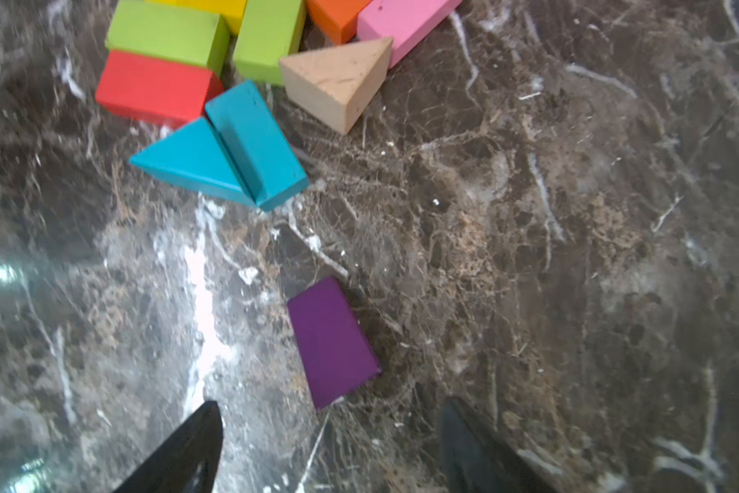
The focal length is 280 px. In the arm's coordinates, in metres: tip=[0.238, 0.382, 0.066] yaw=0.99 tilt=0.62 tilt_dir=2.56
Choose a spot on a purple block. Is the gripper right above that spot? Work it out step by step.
Purple block: pixel (331, 340)
Where the gripper would land: (333, 401)
Offset right in the picture ≈ -0.001 m
Offset up in the picture ≈ 0.018 m
Picture right, in the arm's axes = (cos(yaw), sin(yaw)) = (cos(0.99), sin(0.99)) = (0.549, 0.836)
Picture up, in the arm's axes = (-sin(yaw), cos(yaw)) = (-0.836, 0.549)
Move = offset right * picture right + offset up * picture up = -0.001 * (0.549, 0.836) + 0.018 * (-0.836, 0.549) = (-0.016, 0.009) m
Target = tip + move = (0.238, 0.382) + (-0.016, 0.009) = (0.222, 0.391) m
Distance to move = sqrt((-0.016)^2 + 0.009^2) = 0.018 m
Lined up (within 0.02 m)? 0.018 < 0.02, so yes
